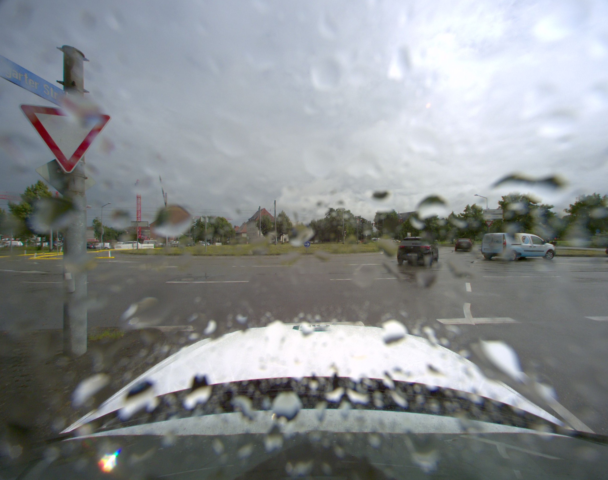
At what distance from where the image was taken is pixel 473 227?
48405 mm

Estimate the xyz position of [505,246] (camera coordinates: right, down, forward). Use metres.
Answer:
(12.66, 0.48, 14.63)

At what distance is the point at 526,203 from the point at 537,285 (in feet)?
138

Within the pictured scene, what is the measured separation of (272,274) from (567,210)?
78.3 m

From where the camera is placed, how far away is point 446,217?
208 feet

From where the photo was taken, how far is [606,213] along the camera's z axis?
1927 inches

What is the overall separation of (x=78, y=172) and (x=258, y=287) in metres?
5.06

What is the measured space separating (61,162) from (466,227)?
199 feet

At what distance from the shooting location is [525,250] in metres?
14.8

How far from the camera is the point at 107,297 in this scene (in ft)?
9.56

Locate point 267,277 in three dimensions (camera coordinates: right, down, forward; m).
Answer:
(-1.59, 1.50, 8.88)

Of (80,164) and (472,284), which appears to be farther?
(472,284)

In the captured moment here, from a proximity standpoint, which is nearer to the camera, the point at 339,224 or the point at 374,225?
the point at 374,225

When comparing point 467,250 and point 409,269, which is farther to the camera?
point 467,250

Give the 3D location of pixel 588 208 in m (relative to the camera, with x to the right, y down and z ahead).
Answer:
(61.85, -6.52, 50.26)

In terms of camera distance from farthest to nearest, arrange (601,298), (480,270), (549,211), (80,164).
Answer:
(549,211) → (480,270) → (601,298) → (80,164)

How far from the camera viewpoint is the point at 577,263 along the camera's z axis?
42.4ft

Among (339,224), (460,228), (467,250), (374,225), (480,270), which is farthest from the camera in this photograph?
(339,224)

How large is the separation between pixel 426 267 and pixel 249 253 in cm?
1292

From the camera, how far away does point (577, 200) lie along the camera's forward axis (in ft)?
170

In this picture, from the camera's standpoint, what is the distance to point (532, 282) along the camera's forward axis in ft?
25.2

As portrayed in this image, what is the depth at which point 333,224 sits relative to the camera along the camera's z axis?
258 feet

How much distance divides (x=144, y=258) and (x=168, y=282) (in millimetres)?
12714
